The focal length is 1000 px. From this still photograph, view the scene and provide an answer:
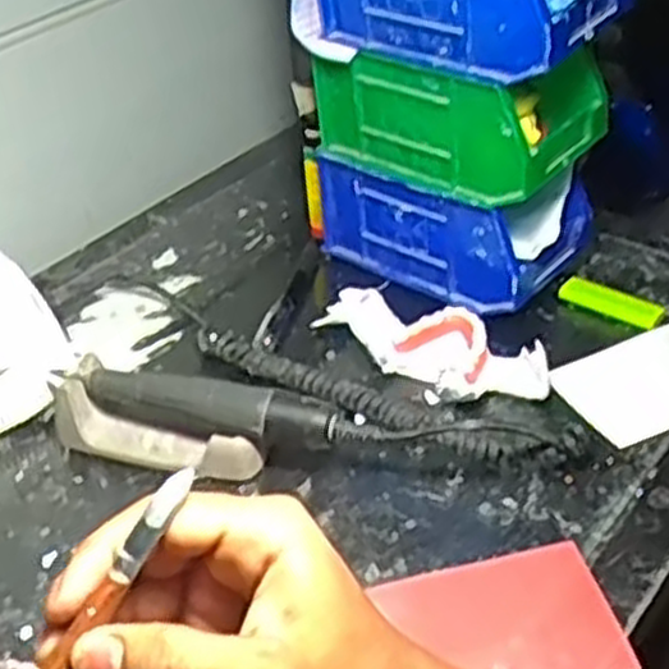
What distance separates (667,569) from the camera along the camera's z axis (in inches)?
19.68

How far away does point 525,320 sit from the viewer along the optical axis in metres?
0.654

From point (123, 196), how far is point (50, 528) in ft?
1.351

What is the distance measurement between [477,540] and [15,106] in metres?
0.538

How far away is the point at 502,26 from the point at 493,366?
7.77 inches

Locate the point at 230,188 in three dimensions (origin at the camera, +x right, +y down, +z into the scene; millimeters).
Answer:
(-86, -121, 822)

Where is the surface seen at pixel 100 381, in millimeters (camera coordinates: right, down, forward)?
(-135, 27, 574)

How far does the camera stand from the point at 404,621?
480mm

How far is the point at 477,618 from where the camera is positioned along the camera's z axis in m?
0.474

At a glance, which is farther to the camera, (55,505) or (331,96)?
(331,96)

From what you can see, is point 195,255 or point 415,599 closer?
point 415,599

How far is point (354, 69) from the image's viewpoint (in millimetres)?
631

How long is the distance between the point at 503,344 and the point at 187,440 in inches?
8.23

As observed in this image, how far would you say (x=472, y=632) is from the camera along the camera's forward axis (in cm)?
47.0

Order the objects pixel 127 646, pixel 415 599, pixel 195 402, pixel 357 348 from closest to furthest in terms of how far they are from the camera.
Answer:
pixel 127 646, pixel 415 599, pixel 195 402, pixel 357 348

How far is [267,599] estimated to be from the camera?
1.143 feet

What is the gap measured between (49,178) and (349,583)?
23.26 inches

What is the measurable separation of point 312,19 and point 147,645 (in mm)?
427

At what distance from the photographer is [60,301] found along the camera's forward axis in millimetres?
655

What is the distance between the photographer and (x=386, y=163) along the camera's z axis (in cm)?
65.5

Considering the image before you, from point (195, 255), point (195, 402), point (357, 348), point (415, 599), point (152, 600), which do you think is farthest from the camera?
point (195, 255)

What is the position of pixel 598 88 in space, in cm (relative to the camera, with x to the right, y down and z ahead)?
(16.1, -15.0, 60.7)

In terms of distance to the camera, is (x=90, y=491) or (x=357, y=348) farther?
(x=357, y=348)
